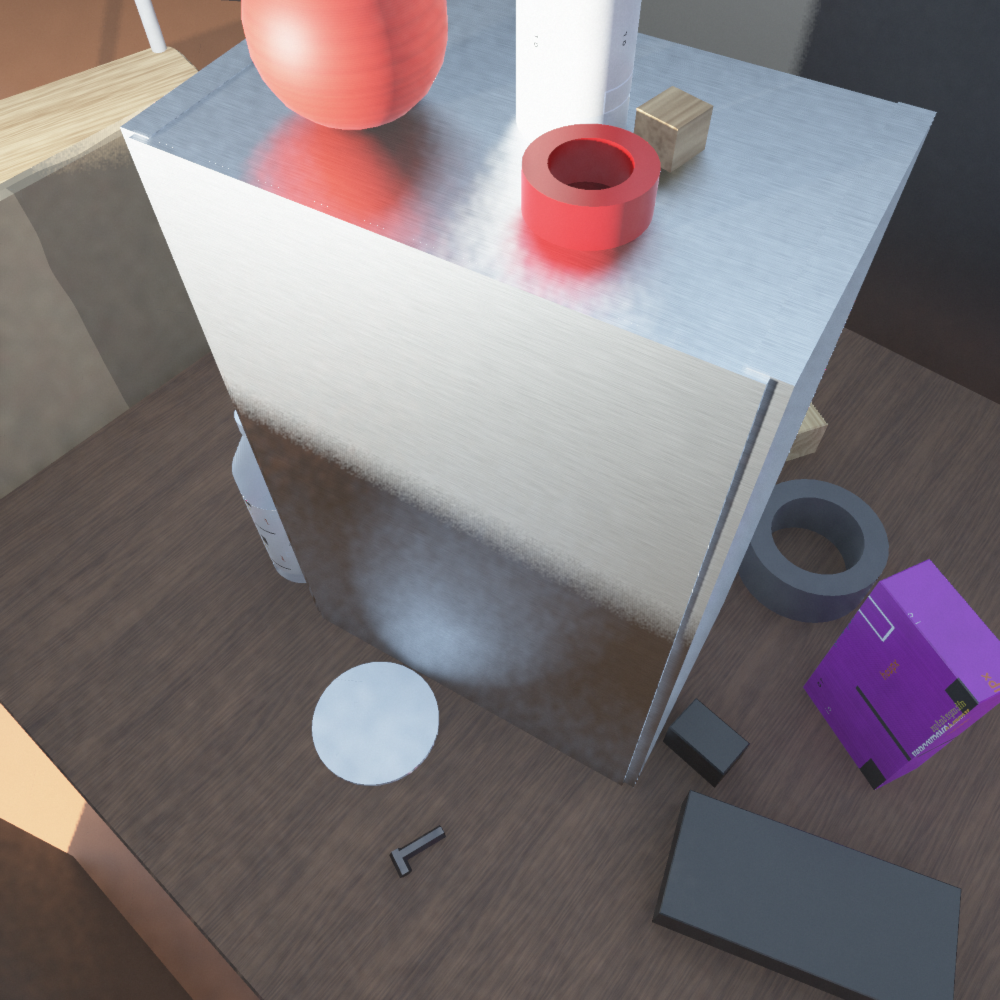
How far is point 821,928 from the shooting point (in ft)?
1.821

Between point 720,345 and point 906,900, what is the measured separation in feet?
1.517

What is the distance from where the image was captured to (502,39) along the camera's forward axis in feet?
1.316

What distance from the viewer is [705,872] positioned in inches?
22.65

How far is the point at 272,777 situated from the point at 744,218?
1.734 feet

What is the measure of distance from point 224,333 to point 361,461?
0.318 ft

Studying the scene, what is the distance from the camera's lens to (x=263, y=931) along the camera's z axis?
1.943 ft

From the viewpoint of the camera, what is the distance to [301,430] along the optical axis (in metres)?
0.481

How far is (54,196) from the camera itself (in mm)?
700

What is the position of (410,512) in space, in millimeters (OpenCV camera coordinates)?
(-51, 7, 486)

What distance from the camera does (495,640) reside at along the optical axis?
1.844 ft

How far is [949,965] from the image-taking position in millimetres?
542

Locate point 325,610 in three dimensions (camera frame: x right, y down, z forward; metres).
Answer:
(-0.144, 0.091, 0.708)

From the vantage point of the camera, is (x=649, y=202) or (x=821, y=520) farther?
(x=821, y=520)

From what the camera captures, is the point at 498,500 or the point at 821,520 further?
the point at 821,520

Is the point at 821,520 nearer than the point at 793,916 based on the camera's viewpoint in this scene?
No

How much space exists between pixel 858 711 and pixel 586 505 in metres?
0.357

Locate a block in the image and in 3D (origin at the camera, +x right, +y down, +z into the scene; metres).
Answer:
(705, 742), at (0.151, 0.178, 0.629)
